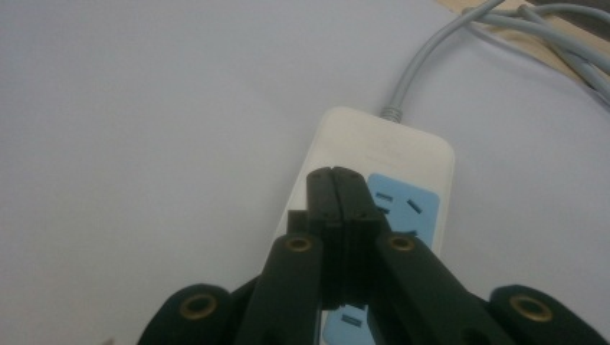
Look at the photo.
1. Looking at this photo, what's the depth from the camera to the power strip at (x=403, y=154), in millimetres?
156mm.
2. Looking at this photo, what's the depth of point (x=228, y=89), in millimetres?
202mm.
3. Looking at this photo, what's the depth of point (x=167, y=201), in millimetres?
168mm.
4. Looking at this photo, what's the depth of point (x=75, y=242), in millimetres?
156mm.
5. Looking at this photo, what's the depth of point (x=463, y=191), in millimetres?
182mm.
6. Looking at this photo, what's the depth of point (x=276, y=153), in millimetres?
185mm.
